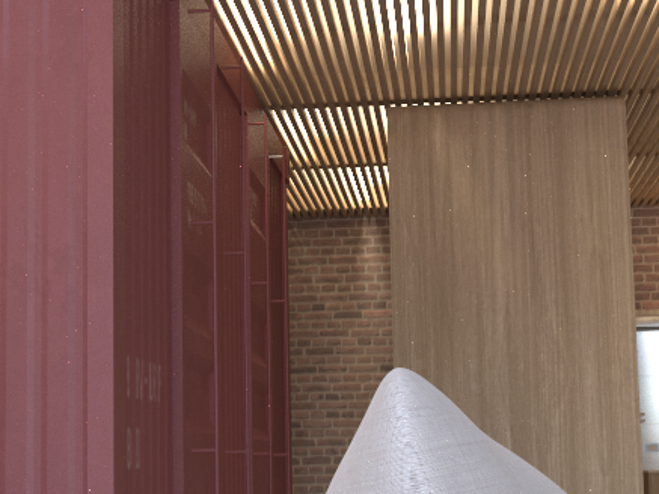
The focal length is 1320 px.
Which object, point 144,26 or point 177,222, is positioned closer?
point 144,26

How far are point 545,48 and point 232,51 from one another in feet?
5.74

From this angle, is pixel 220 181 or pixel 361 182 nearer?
pixel 220 181

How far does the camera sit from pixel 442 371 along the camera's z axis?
808cm

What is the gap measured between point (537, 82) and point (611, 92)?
1.88ft

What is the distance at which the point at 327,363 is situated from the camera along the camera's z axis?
12147mm

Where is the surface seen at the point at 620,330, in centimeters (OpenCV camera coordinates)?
(177, 51, 802)

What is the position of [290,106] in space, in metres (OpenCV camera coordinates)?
(-0.25, -0.91, 8.60)

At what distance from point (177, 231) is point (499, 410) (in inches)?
124

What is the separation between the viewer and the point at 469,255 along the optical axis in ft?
26.9

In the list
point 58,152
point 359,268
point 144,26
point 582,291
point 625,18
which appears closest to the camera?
point 58,152

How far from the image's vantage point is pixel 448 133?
8320 millimetres

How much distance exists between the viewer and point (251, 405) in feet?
24.0

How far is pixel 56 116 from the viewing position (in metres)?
4.59

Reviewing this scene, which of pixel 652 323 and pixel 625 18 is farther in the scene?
pixel 652 323

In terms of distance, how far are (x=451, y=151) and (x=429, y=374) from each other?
1.40 metres

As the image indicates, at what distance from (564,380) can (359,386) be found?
427cm

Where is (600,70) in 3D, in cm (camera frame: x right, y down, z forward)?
(161, -105, 790)

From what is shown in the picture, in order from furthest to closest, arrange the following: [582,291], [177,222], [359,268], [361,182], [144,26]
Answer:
[359,268]
[361,182]
[582,291]
[177,222]
[144,26]

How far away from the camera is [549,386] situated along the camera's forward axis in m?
8.01

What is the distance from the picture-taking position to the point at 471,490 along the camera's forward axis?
1.54 ft

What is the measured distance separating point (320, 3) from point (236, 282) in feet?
5.29

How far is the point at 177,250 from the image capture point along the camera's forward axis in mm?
5541
